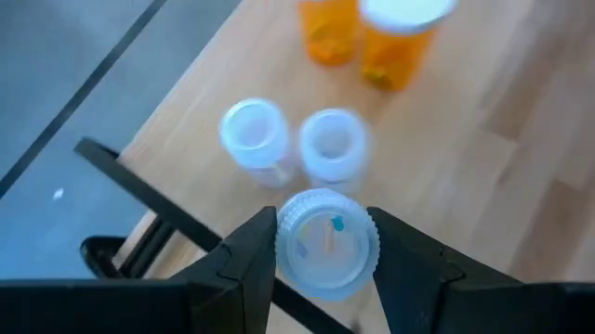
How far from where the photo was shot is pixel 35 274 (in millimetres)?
1248

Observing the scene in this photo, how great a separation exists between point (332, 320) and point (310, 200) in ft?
0.31

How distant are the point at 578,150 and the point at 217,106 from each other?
1.216 feet

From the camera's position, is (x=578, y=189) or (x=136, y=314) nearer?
(x=136, y=314)

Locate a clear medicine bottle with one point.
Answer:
(326, 243)

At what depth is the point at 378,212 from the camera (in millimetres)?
99

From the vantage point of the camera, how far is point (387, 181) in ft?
0.63

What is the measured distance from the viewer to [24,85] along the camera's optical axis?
1.57 meters

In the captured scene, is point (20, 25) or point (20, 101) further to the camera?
point (20, 25)

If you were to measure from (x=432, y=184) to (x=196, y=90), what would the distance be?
25.9 centimetres

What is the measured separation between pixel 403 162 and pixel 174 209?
0.464 ft

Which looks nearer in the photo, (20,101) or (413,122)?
(413,122)

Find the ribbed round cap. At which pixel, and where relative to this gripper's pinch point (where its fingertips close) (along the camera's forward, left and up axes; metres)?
(287, 243), offset (-0.017, 0.014, -0.004)

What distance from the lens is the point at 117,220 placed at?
4.120 ft

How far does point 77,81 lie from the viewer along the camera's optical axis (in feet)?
5.01

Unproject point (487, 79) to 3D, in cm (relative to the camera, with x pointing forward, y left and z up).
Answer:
(35.3, -22.3, 10.7)

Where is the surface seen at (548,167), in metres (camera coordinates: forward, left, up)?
(0.317, -0.265, 0.003)

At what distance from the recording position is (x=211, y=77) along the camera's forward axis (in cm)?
22.8

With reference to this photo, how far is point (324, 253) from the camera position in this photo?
94 millimetres
